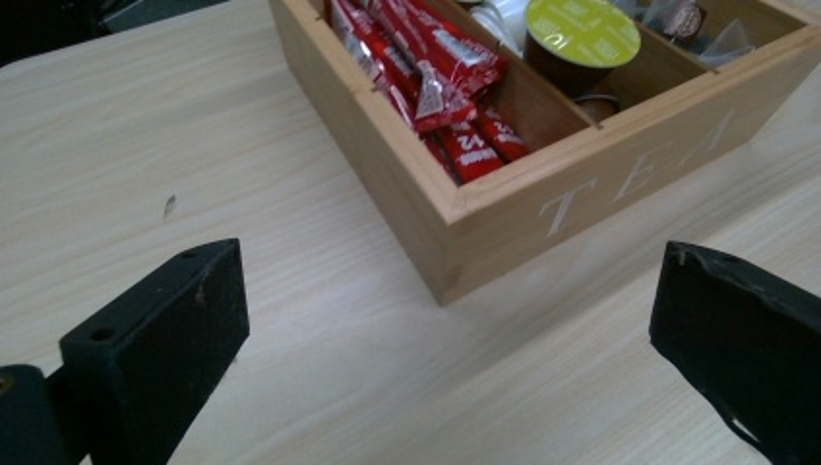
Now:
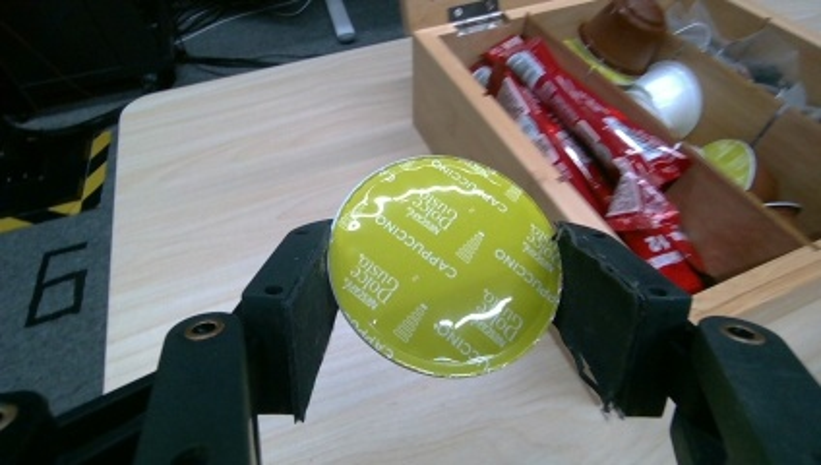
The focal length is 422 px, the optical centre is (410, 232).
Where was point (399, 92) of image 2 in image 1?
[274, 37]
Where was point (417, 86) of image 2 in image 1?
[277, 25]
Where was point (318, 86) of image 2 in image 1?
[195, 39]
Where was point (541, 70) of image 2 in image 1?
out of view
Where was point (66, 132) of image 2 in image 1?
out of view
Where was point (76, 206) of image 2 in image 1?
hidden
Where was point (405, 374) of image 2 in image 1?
[261, 299]
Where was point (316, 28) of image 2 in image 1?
out of view
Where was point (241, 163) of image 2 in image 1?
[111, 122]
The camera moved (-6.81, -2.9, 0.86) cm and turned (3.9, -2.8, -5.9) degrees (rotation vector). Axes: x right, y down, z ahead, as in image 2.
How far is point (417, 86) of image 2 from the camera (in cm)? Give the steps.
In image 1: (277, 25)
Lens distortion: small
Corrected for the turn = (277, 25) rotated by (-3.9, 2.8, 5.9) degrees = (322, 51)
Disparity in x = 322 - 417 = -95 px
Pixels from centre = 322 - 410 = -88 px
Depth = (focal length × move right - pixels from centre × move ahead) / disparity = (422 × (-6.81) - (-88) × 0.86) / (-95) = (-2873.82 - (-75.68)) / (-95) = -2798.14 / (-95) = 29.5 cm
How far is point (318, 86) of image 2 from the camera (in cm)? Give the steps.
In image 1: (195, 39)
Lens distortion: small
Corrected for the turn = (195, 39) rotated by (-3.9, 2.8, 5.9) degrees = (244, 58)
Disparity in x = 244 - 318 = -74 px
Pixels from centre = 244 - 410 = -166 px
Depth = (focal length × move right - pixels from centre × move ahead) / disparity = (422 × (-6.81) - (-166) × 0.86) / (-74) = (-2873.82 - (-142.76)) / (-74) = -2731.06 / (-74) = 36.9 cm
